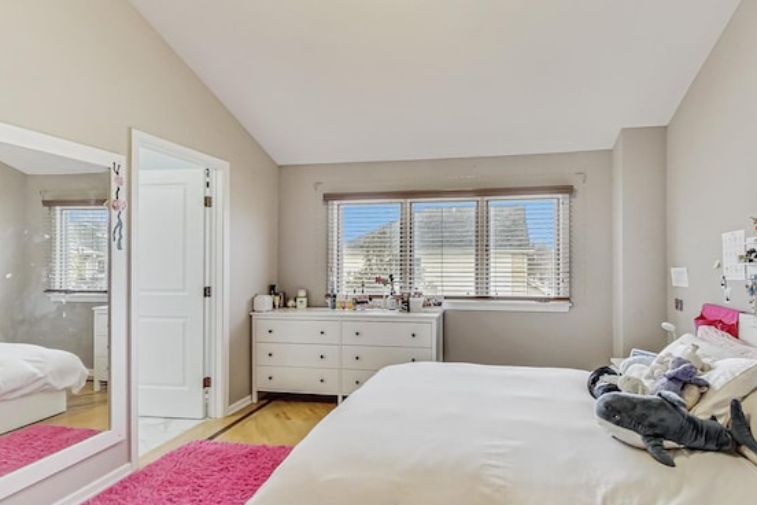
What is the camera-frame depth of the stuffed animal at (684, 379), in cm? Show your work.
Edge pixels: (667, 362), (708, 388)
Real size across the line of sight ≈ 17.9 cm
Size in the image = √((708 - 667)² + (388 - 362)²) = 49 px
Focal length ≈ 430 px
Distance from the camera = focal length · real size / size in the image = 430 · 17.9 / 49 = 157.1 cm
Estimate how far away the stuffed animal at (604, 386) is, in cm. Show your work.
Edge pixels: (587, 390), (620, 390)
Real size across the line of sight ≈ 15.2 cm
Size in the image = 620 - 587 = 33 px
Distance from the camera = focal length · real size / size in the image = 430 · 15.2 / 33 = 198.1 cm
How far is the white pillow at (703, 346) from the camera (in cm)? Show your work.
Edge pixels: (664, 347), (739, 356)
Real size across the line of sight ≈ 33.7 cm
Size in the image = √((739 - 664)² + (356 - 347)²) = 76 px
Distance from the camera = focal length · real size / size in the image = 430 · 33.7 / 76 = 190.7 cm
